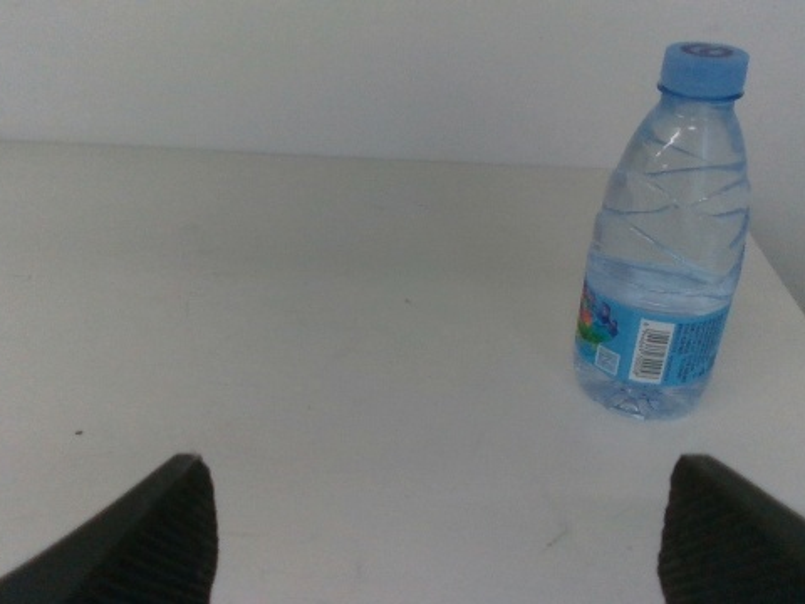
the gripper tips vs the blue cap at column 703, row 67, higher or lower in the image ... lower
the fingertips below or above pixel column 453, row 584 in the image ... above
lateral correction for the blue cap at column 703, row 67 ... right
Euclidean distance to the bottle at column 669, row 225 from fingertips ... 23.0 cm
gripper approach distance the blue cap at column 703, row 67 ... 20.0 cm
